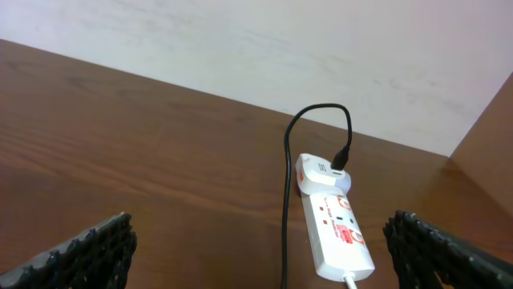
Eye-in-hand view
Which way is the white adapter block at pixel (x=342, y=260), left or right of the gripper jaws?
right

If we only count the gripper's forward direction, how far is the white adapter block at pixel (x=342, y=260) from the fingertips? (Unit: centimeters)
12.8 centimeters

Using the camera on my hand, how far up or down is the white adapter block at pixel (x=342, y=260) from where I point? (Unit: centimeters)
15.7 centimeters down

